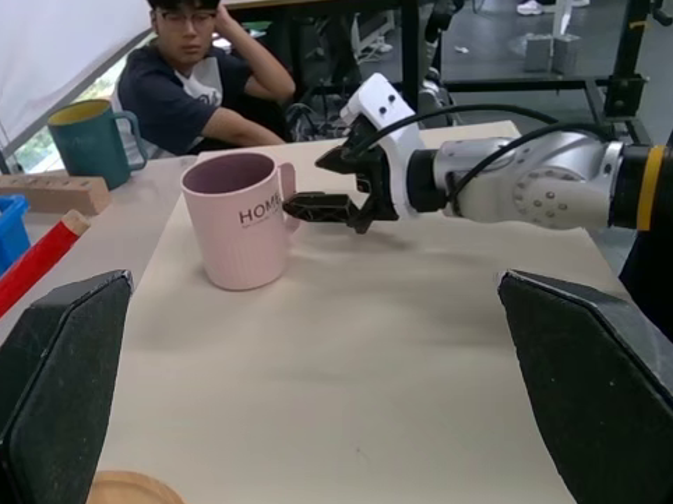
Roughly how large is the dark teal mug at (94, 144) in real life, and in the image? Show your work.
True size ~ 10.4 cm
Edges: (62, 158), (138, 127)
Size in pixels = sqrt((138 - 62)**2 + (158 - 127)**2) = 82 px
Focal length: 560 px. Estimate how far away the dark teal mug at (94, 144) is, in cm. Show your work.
Distance = focal length * true size / size in pixels = 560 * 10.4 / 82 = 71.0 cm
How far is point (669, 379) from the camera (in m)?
0.06
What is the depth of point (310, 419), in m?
0.35
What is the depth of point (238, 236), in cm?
43.9
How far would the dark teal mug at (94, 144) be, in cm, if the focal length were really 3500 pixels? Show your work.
Distance = focal length * true size / size in pixels = 3500 * 10.4 / 82 = 443.9 cm
